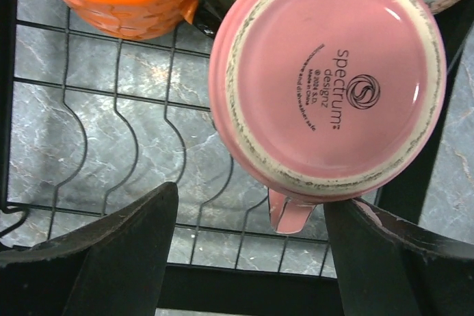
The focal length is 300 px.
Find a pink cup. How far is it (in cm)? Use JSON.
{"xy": [327, 66], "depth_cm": 9.1}
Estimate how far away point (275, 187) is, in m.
0.099
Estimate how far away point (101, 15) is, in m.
0.150
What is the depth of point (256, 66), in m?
0.090
